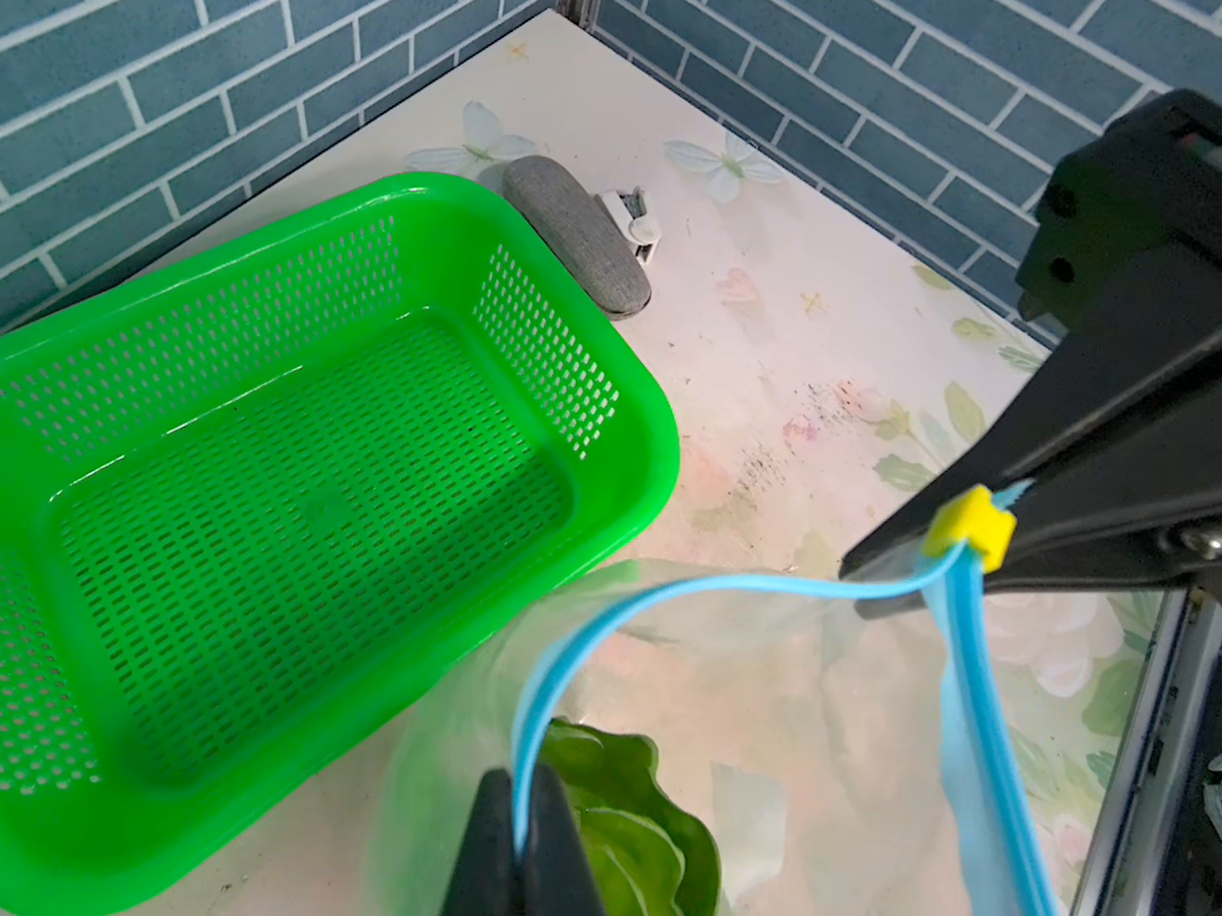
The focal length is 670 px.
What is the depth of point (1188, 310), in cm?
11.6
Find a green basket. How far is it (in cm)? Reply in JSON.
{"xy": [210, 507], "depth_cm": 41.7}
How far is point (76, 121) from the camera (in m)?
0.403
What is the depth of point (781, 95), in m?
0.662
